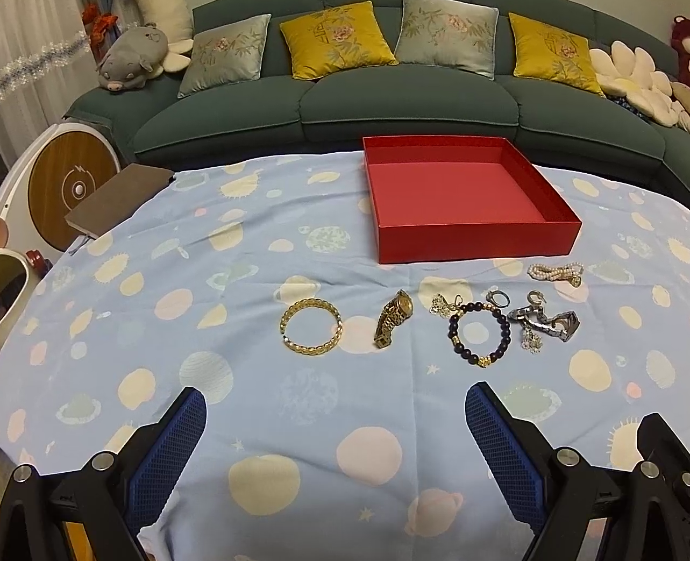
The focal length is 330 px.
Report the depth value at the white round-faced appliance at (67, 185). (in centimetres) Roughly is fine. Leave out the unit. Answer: 82
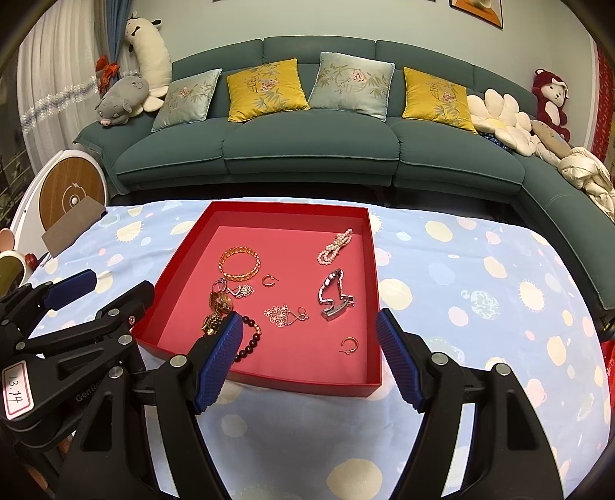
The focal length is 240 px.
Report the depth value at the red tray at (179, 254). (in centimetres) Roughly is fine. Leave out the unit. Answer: 27
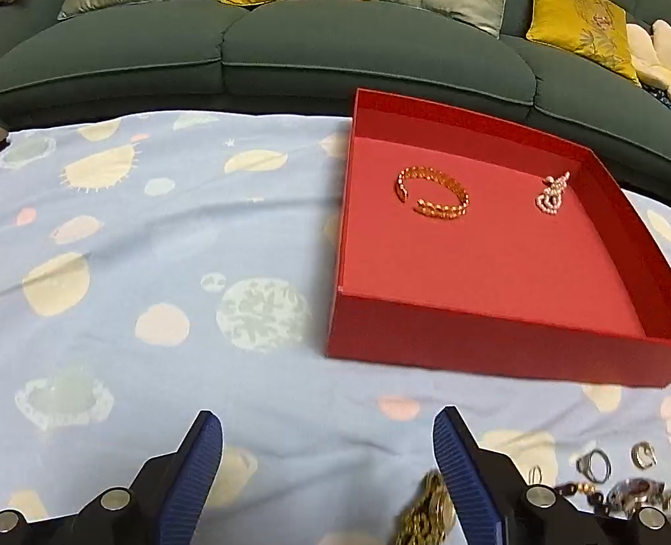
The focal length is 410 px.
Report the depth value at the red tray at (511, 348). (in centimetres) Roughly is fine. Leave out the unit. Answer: 18
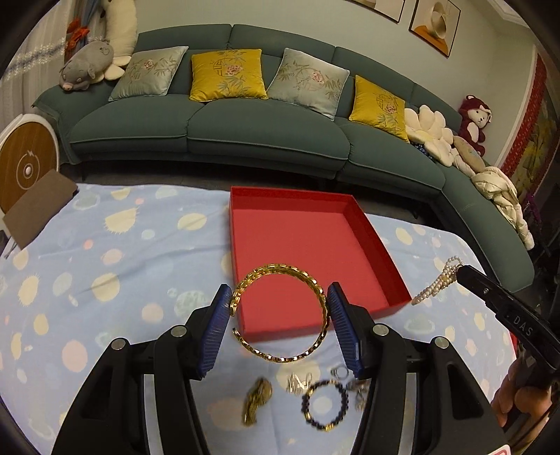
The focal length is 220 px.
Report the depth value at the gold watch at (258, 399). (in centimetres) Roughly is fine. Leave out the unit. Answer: 19
